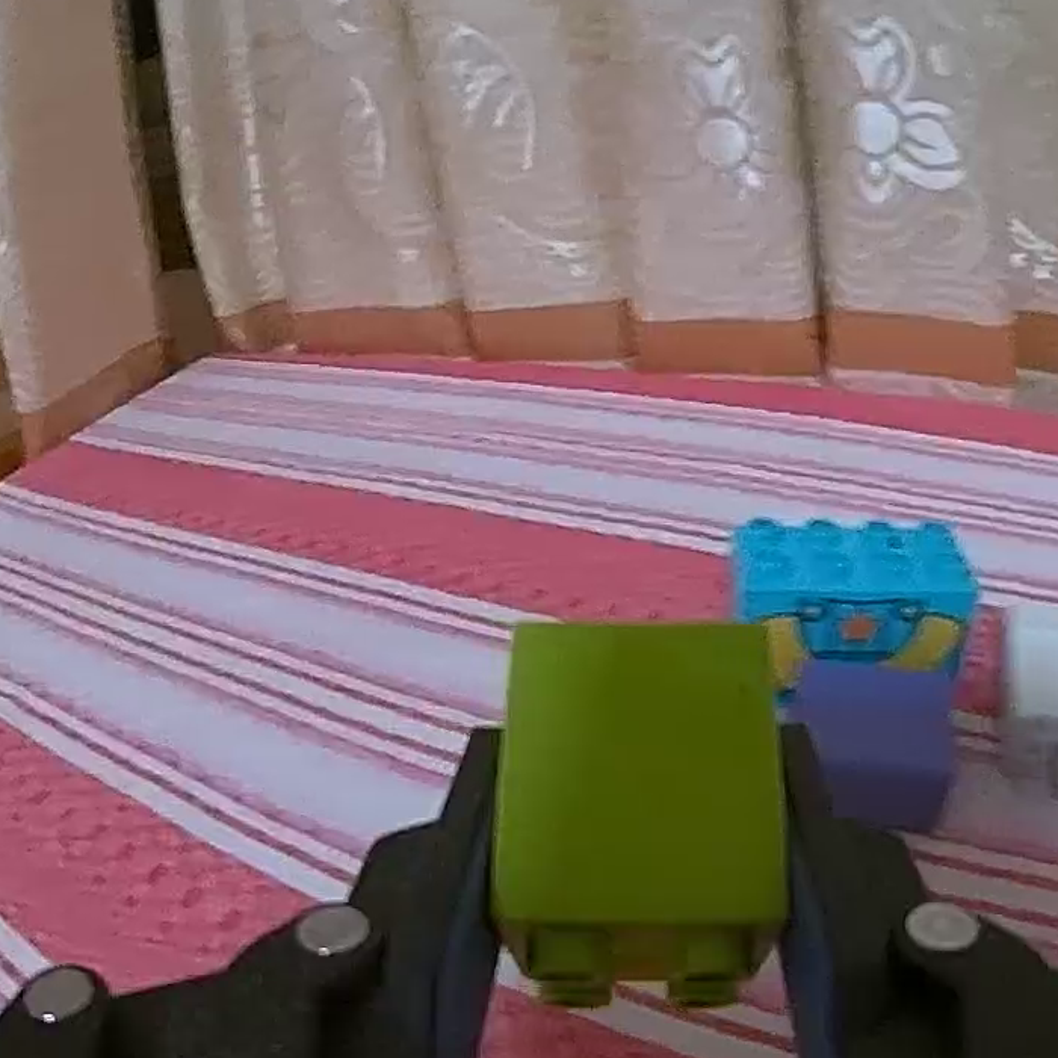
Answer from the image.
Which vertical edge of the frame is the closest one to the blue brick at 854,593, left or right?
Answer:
Right.
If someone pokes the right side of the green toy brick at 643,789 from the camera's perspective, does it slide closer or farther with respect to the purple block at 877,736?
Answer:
Farther.
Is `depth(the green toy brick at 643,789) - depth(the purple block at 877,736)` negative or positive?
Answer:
Negative.
